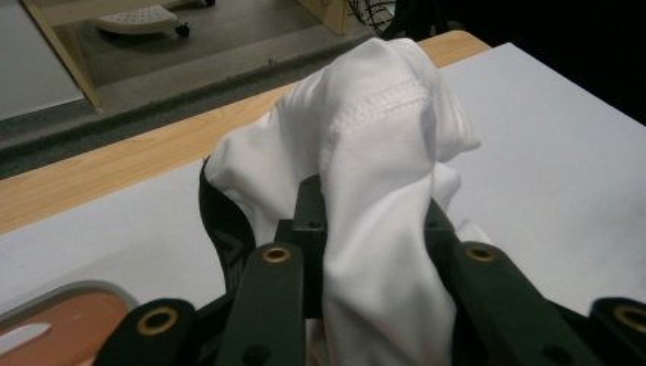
Seen from the camera, the surface at <265, 63> lies further off than the surface at <93, 89> by about 24.5 centimeters.
Judging by eye, the cloth @ <374, 183> is 8.1 centimeters from the camera.
From the camera's viewpoint, the farther of the surface at <361, 321> and the surface at <307, 17> is the surface at <307, 17>.
